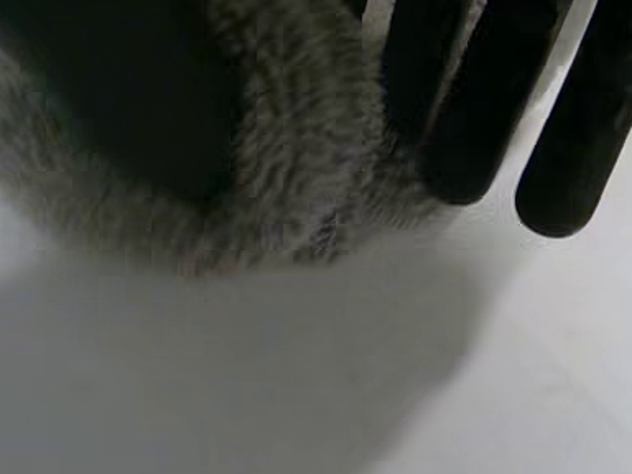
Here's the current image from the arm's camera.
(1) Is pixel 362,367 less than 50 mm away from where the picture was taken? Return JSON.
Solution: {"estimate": false}
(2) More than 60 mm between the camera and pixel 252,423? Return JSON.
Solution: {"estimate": true}
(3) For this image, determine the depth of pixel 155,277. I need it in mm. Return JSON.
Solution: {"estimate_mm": 129}
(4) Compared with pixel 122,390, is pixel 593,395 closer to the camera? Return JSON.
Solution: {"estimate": false}
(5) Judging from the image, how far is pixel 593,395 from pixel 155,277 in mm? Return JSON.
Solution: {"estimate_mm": 112}
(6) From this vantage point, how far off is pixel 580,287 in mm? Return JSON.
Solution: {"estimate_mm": 192}
